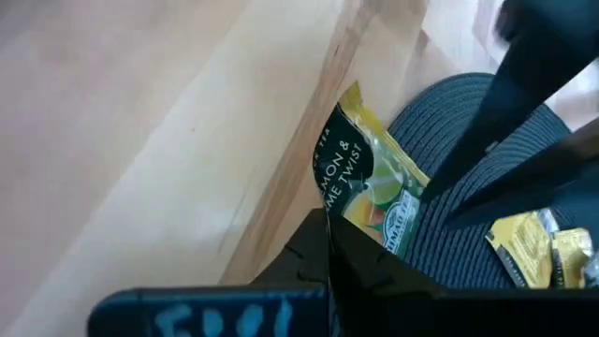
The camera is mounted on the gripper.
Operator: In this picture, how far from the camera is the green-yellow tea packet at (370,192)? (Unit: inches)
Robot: Approximately 4.9 in.
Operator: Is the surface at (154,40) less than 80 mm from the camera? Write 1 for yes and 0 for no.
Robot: 0
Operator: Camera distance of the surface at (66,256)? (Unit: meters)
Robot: Estimated at 0.082 m.
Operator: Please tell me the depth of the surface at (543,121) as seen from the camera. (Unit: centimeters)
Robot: Around 25.7 cm.
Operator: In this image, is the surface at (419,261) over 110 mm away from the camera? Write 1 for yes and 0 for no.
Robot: 1
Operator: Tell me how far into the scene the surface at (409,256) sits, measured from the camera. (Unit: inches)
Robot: Looks like 5.6 in.
